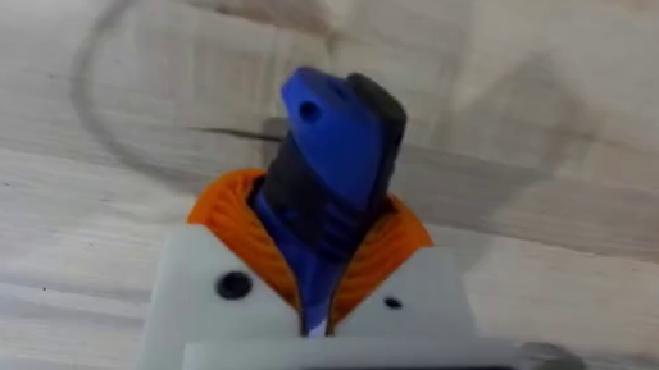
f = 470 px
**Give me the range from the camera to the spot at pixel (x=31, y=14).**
Around 213 mm.

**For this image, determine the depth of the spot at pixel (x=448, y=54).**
Around 242 mm.

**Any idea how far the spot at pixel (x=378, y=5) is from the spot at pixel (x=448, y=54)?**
Around 45 mm.

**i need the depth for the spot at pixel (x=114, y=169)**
Around 252 mm.

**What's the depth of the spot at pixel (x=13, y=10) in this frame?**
Around 212 mm.

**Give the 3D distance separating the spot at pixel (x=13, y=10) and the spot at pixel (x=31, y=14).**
Around 8 mm.

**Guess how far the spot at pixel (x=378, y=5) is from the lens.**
Around 228 mm.

